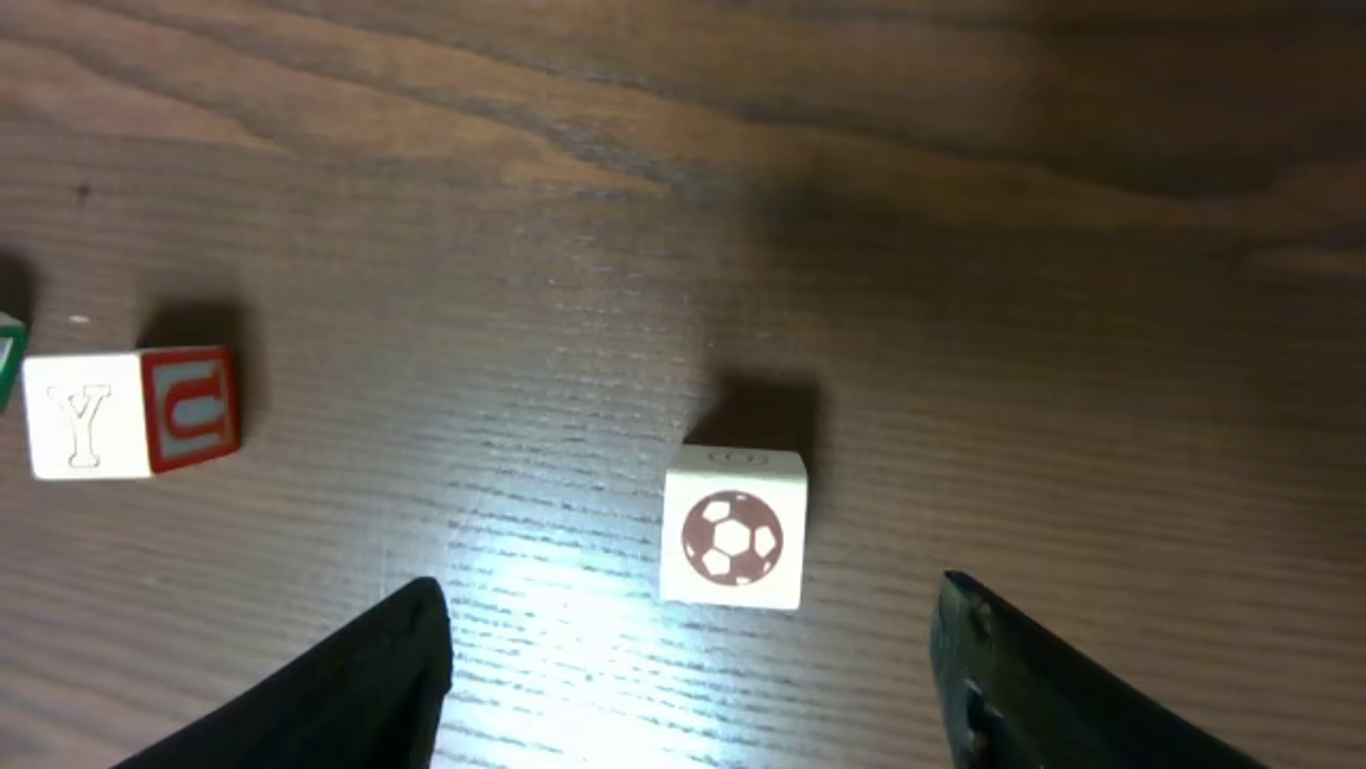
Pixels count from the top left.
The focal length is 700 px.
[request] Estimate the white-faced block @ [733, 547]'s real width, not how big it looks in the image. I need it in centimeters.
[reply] 2.9
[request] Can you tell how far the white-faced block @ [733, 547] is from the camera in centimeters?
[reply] 14.6
